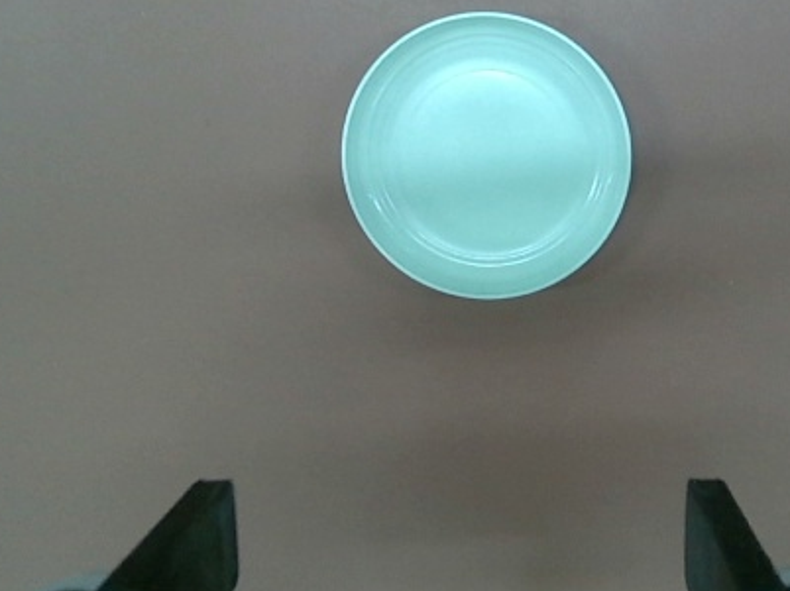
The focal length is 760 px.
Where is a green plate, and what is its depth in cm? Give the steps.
Position in the image: (488, 156)
Edges: (342, 156), (631, 156)
Apparent size = 631 - 342 = 289 px
Real size ≈ 19.8 cm
Distance = focal length * real size / apparent size = 760 * 19.8 / 289 = 52.1 cm
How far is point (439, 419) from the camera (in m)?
0.589
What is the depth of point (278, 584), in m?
0.626
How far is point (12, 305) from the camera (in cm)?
58.0
